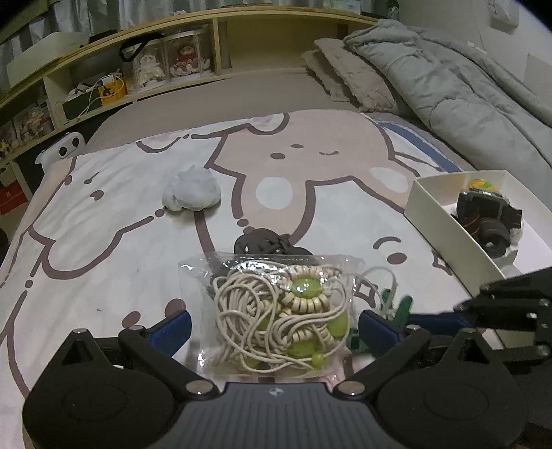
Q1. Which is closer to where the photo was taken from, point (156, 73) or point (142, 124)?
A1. point (142, 124)

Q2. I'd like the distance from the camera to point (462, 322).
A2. 13 cm

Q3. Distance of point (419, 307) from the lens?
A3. 20 cm

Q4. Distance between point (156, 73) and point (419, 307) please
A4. 113 cm

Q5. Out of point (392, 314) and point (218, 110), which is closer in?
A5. point (392, 314)

